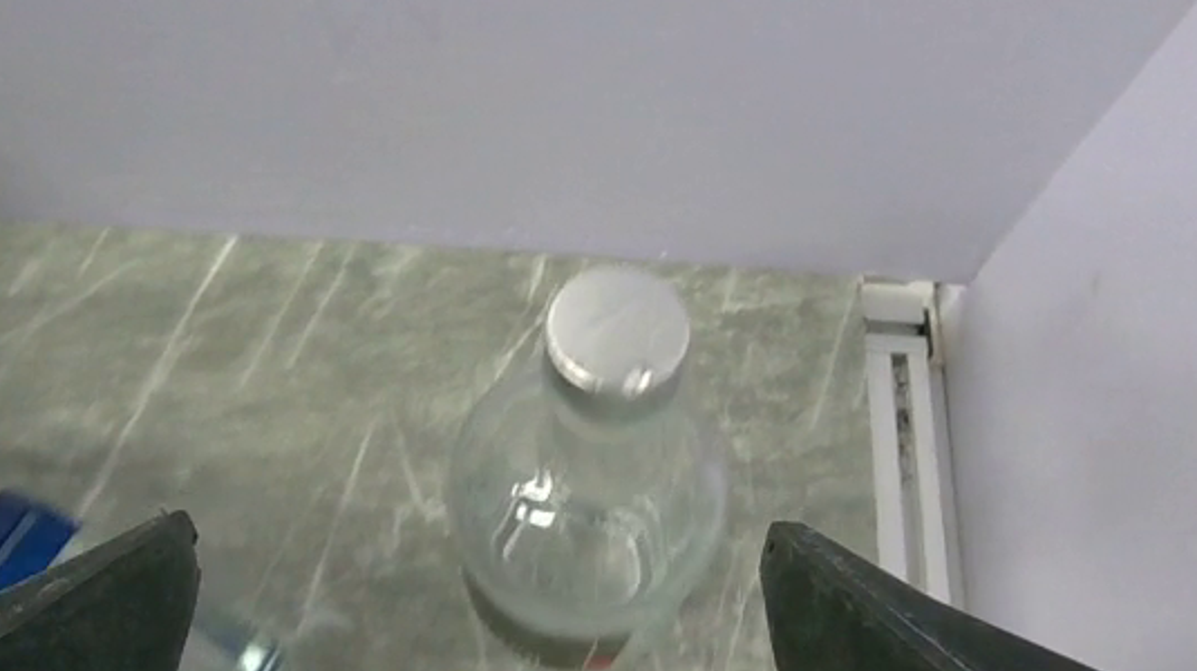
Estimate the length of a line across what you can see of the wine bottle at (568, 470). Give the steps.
True span ≈ 8.9 cm
Endpoints: (447, 491), (719, 446)
Apparent span = √((719 − 447)² + (491 − 446)²) = 276 px
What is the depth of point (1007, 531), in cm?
43.3
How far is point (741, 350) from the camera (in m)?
0.483
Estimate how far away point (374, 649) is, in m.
0.426
